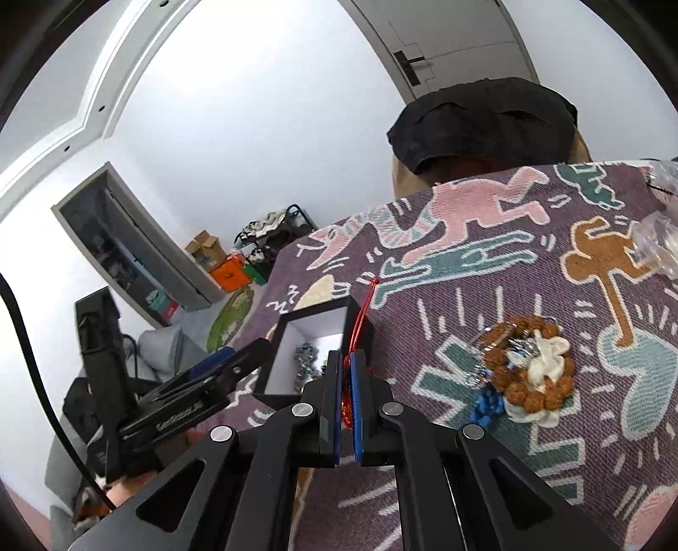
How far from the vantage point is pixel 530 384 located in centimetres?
14.9

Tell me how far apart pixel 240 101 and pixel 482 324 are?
189.8 cm

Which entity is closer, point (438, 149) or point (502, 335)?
point (502, 335)

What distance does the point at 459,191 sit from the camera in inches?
14.36

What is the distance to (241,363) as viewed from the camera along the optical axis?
16.8 centimetres

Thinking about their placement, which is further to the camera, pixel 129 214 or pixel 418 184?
pixel 129 214

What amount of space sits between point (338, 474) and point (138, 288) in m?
3.815

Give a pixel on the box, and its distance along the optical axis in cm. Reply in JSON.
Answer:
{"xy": [296, 352], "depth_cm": 32.4}

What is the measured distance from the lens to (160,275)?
2531mm

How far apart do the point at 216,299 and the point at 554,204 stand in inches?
118.70

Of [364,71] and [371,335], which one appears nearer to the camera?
[371,335]

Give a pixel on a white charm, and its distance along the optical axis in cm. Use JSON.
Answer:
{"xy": [534, 368], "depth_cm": 15.4}

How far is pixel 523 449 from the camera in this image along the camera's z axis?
13.7 cm

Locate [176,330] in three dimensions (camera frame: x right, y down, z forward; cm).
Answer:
(-100.2, 23.4, 132.9)

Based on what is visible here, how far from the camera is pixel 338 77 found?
1149 mm

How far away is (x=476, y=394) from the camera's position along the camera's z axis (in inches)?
7.57

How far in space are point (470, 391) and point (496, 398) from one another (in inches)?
1.11

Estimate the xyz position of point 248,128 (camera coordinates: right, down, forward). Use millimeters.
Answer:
(-653, -1134, 1468)

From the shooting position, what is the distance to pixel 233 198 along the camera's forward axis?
193.2cm
